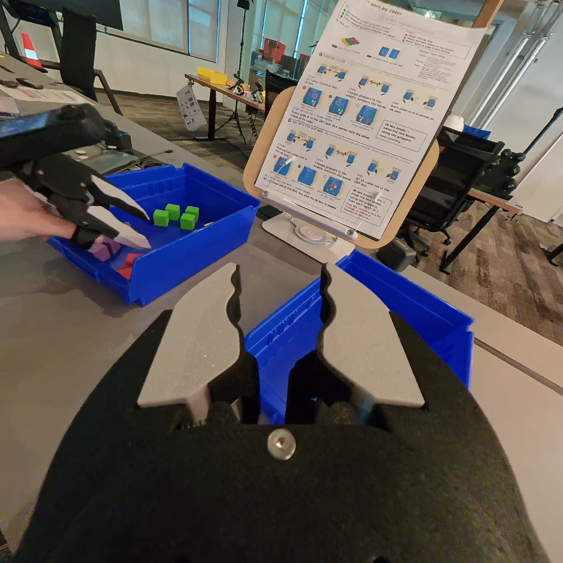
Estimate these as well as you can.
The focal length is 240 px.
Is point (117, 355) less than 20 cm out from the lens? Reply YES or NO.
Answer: NO
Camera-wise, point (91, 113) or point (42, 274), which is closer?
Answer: point (91, 113)
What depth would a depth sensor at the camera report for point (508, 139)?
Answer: 462.4 cm
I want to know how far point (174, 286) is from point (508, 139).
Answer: 686.3 cm
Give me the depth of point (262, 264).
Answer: 49.8 cm
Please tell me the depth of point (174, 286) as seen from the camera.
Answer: 39.1 cm
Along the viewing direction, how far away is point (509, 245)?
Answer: 323.8 cm
